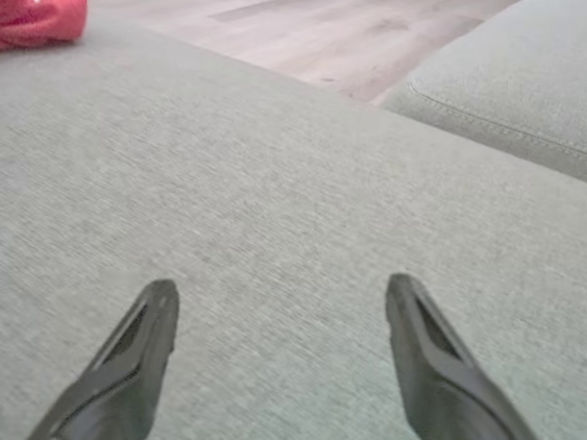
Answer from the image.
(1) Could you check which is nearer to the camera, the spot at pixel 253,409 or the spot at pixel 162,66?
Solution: the spot at pixel 253,409
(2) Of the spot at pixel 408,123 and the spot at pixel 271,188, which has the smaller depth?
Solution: the spot at pixel 271,188
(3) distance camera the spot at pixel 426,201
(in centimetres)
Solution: 24.1cm
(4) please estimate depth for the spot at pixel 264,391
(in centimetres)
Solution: 14.5cm
